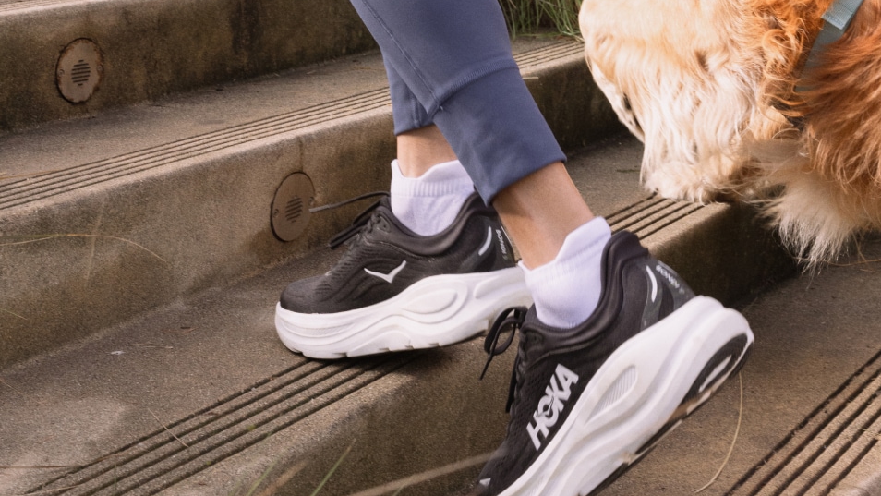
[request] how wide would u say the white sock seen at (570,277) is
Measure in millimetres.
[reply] 64 mm
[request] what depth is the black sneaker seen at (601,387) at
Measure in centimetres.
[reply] 126.4 cm
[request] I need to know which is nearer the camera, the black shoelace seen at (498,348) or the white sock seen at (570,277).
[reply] the white sock
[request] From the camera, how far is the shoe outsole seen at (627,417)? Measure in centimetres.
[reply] 126.0 cm
